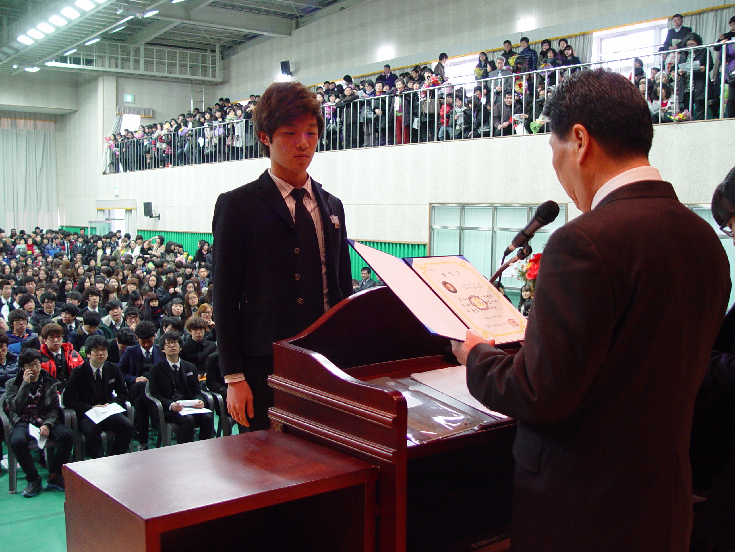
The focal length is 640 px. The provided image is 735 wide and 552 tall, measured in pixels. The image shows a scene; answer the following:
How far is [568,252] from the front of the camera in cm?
102

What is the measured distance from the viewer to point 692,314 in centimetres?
107

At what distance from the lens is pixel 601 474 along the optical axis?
3.52ft

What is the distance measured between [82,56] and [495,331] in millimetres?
20668

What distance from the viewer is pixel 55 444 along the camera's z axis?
4.26 meters

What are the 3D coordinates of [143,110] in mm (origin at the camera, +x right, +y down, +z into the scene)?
(-7176, -5294, 20609)

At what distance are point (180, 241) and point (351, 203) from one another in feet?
22.4

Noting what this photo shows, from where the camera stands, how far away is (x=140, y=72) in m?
19.3

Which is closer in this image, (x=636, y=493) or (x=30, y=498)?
(x=636, y=493)

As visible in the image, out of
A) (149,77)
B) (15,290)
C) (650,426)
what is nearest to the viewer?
(650,426)

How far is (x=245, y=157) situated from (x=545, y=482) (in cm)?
1334

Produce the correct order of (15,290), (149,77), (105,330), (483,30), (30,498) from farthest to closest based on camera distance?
1. (149,77)
2. (483,30)
3. (15,290)
4. (105,330)
5. (30,498)

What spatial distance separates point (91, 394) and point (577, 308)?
4.34m

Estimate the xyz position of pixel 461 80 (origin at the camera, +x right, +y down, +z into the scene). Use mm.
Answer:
(1975, -4085, 13492)

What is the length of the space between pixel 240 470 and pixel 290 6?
17.4 meters

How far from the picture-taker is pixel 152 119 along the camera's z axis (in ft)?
68.0

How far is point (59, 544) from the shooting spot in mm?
3420

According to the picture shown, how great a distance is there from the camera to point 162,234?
17.5 meters

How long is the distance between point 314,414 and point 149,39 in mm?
19823

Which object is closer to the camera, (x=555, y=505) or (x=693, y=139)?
(x=555, y=505)

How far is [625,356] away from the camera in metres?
1.04

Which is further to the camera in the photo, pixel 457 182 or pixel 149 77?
pixel 149 77

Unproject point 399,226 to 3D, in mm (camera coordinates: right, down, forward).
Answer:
(550, -851, 11070)
